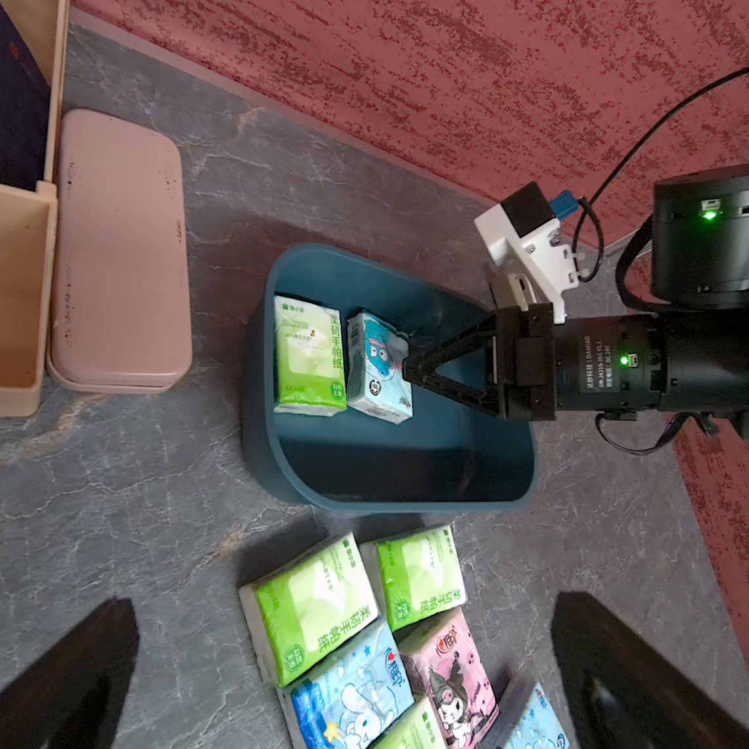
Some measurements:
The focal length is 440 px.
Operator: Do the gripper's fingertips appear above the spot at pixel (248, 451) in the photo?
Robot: no
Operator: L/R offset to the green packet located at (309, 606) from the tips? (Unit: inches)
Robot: left by 0.8in
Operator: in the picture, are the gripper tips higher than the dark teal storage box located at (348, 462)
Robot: no
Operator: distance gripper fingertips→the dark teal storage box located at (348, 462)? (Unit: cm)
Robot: about 23.5cm
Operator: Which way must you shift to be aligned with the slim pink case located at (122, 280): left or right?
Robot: left
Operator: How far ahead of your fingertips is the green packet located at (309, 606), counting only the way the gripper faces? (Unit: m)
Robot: about 0.106m
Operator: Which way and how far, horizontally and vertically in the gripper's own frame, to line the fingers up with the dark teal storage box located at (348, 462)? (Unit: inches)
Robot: right by 0.1in, down by 4.7in
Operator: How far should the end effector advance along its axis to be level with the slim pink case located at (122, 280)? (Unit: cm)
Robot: about 18.1cm
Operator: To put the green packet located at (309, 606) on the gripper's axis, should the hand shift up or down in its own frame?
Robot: down
